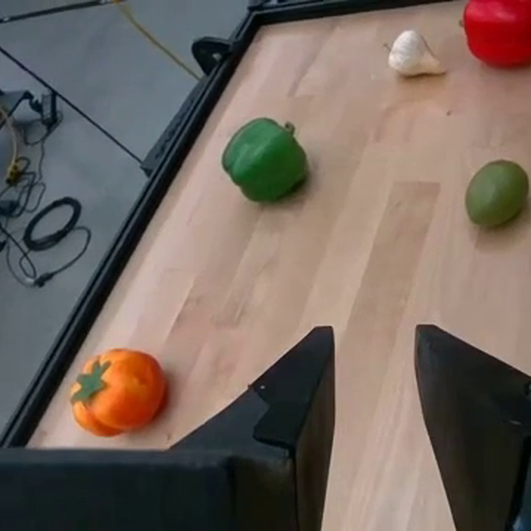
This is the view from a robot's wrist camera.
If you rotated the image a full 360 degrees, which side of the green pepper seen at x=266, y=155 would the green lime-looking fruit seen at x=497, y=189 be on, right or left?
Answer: right
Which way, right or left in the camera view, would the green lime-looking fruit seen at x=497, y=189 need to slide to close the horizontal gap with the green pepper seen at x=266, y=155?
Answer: left
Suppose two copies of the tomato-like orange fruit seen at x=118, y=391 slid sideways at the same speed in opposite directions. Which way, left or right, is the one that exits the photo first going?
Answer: left
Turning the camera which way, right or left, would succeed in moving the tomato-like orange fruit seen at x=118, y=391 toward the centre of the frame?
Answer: left
